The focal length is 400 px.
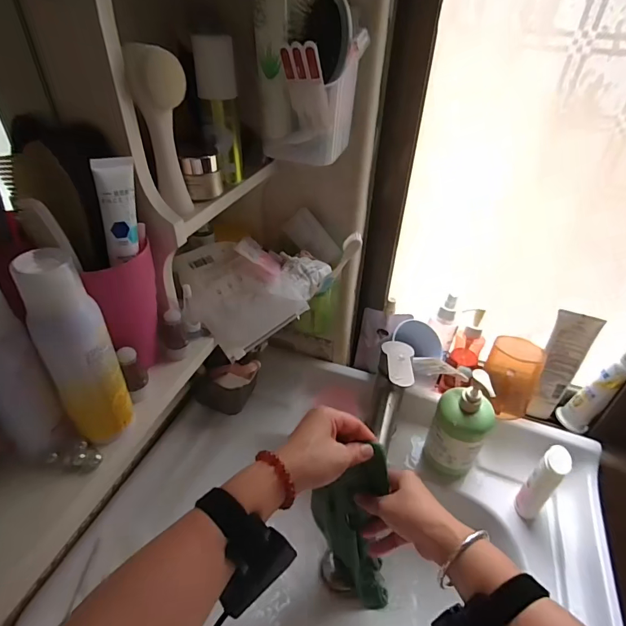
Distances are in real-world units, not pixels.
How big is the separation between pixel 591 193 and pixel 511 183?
92mm

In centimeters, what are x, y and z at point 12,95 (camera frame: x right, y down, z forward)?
(-23.9, -17.3, 31.7)

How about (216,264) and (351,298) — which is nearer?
(216,264)

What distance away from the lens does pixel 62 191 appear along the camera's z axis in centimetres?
26.7

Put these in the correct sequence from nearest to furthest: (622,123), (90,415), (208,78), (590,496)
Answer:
(90,415) → (208,78) → (622,123) → (590,496)

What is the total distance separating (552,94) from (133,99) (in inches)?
17.13

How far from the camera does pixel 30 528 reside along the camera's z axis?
40.8 centimetres

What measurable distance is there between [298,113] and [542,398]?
0.55m

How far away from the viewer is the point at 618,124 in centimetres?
43.5

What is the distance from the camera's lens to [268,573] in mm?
345

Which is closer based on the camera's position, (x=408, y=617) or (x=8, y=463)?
(x=8, y=463)

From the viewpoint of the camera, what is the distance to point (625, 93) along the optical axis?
41.7 centimetres

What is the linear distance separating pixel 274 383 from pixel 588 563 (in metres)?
0.49

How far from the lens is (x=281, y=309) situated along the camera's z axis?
0.46m

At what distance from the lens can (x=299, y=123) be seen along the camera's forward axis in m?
0.39

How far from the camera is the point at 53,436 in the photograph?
309 mm

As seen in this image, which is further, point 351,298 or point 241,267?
point 351,298

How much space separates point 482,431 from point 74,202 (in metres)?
0.51

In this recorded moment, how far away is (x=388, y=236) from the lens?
596mm

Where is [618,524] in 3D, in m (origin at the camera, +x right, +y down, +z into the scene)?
(0.563, 0.389, 0.733)

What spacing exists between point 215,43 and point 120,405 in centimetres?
32.5

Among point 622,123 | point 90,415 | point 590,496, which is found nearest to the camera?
point 90,415

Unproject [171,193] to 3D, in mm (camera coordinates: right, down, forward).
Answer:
(-125, -106, 354)
